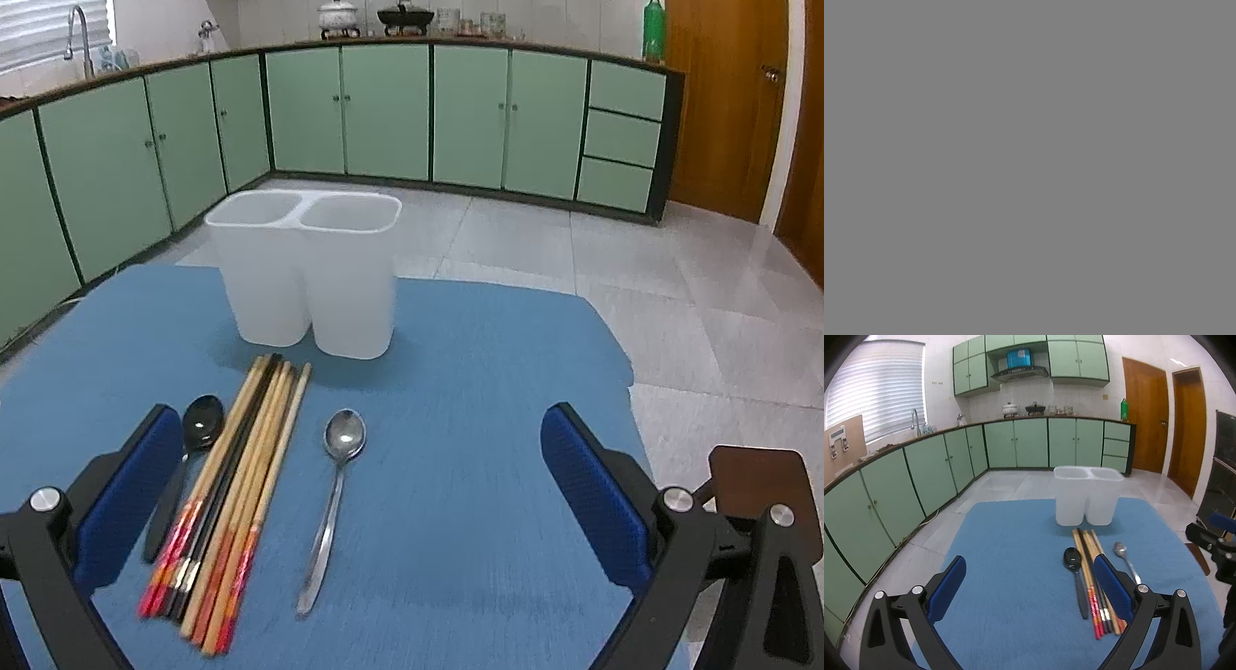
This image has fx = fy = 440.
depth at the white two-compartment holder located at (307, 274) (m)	0.324
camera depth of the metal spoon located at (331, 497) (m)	0.264
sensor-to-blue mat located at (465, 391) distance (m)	0.346
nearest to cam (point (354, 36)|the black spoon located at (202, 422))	black spoon located at (202, 422)
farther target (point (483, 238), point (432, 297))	point (483, 238)
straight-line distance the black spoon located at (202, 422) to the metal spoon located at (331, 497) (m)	0.108
